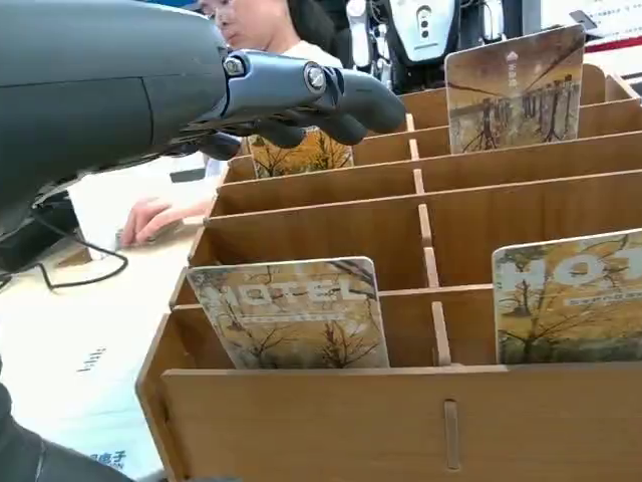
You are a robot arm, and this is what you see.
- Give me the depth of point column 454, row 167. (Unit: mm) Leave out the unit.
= 197
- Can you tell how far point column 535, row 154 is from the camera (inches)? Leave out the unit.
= 7.5
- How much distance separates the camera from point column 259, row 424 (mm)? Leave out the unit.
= 142
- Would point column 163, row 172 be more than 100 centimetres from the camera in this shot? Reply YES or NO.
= NO
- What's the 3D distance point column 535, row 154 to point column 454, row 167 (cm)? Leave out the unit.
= 3.3
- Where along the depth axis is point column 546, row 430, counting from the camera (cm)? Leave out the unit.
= 12.5
